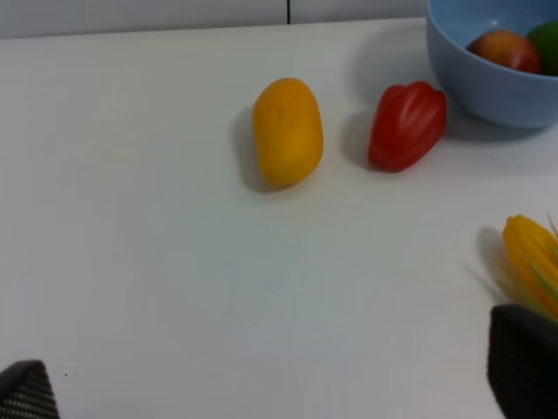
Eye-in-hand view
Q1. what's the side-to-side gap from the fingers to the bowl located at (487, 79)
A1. Right by 15.4 cm.

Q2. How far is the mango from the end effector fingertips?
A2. 28.6 cm.

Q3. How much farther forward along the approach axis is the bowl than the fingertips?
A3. 31.2 cm.

